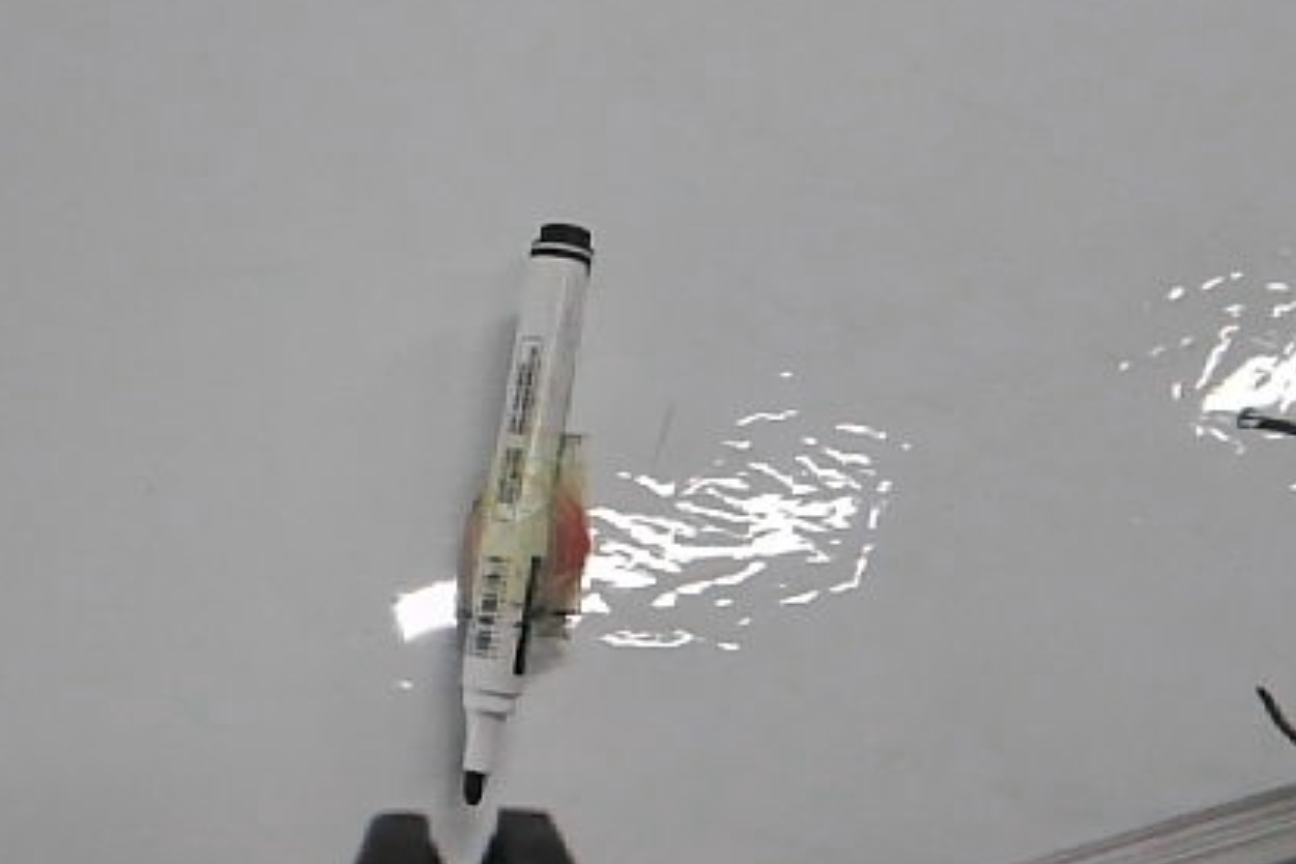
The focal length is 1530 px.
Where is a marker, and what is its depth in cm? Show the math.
Pixel: (514, 511)
Edge pixels: (473, 803), (559, 225)
Size in pixels = sqrt((559 - 473)**2 + (803 - 225)**2) = 584 px
Physical size ~ 13.7 cm
Depth = focal length * physical size / size in pixels = 1530 * 13.7 / 584 = 35.9 cm
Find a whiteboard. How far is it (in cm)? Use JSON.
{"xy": [4, 216], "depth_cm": 37.9}
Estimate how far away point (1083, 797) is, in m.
0.382
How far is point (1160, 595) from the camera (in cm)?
39.1
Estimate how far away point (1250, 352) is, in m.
0.402
